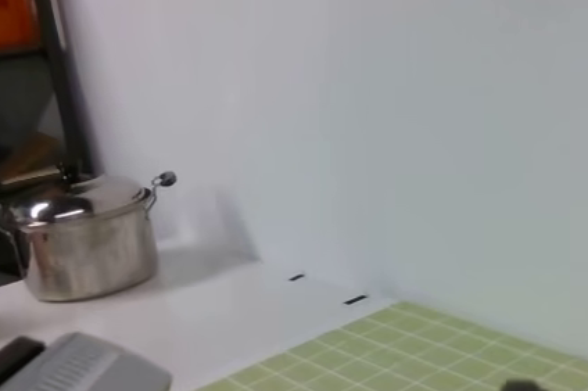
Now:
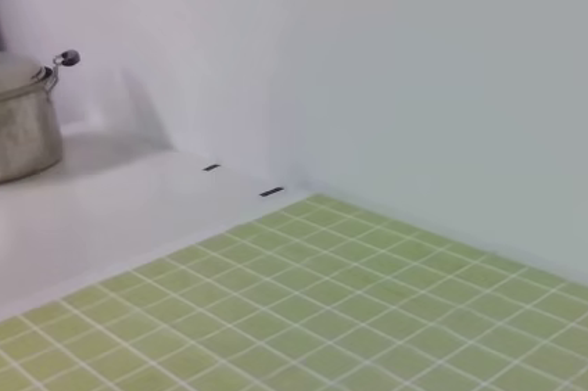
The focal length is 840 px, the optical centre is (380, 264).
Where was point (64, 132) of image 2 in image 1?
[159, 247]
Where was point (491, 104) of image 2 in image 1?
[575, 212]
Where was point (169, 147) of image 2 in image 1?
[256, 259]
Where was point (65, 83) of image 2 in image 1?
[162, 202]
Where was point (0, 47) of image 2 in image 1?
[100, 169]
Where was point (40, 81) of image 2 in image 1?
[140, 200]
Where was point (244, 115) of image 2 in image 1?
[330, 227]
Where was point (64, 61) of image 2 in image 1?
[162, 182]
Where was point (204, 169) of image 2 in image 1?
[289, 279]
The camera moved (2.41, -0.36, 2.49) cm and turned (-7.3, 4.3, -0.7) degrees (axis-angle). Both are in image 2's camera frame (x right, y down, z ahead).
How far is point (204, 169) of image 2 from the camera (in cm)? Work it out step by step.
Match in image 1: (289, 279)
Lens distortion: small
Without the rotation = (289, 279) rotated by (7.3, -4.3, 0.7) degrees = (224, 170)
Parallax in x = 224 - 204 = 20 px
Pixels from centre = 224 - 380 = -156 px
Depth = (focal length * move right - pixels from centre * move ahead) / parallax = (840 * 2.41 - (-156) * 2.49) / 20 = (2024.4 - (-388.44)) / 20 = 2412.84 / 20 = 120.6 cm
